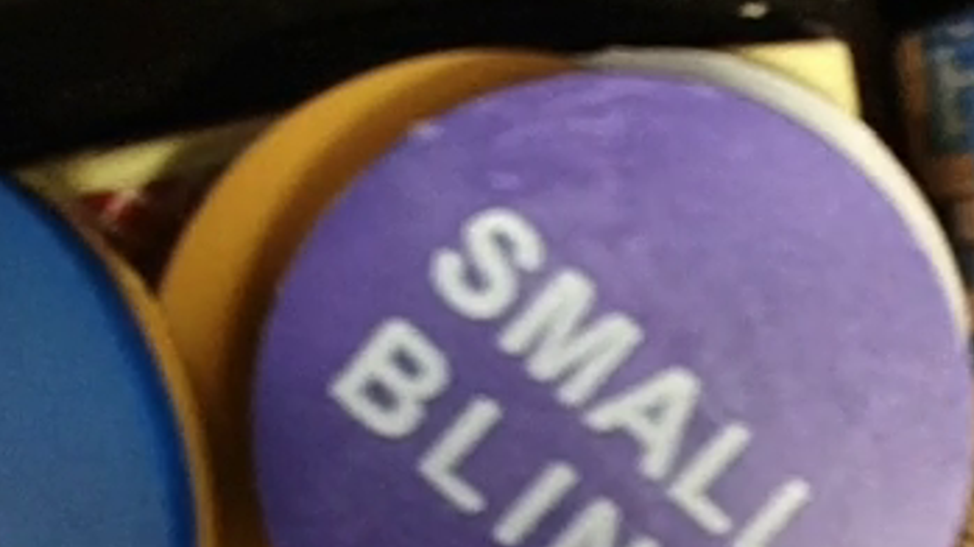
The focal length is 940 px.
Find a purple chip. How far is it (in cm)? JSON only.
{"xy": [618, 397], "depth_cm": 5.7}
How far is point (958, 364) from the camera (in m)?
0.059
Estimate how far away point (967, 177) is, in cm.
6.6
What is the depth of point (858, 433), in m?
0.059
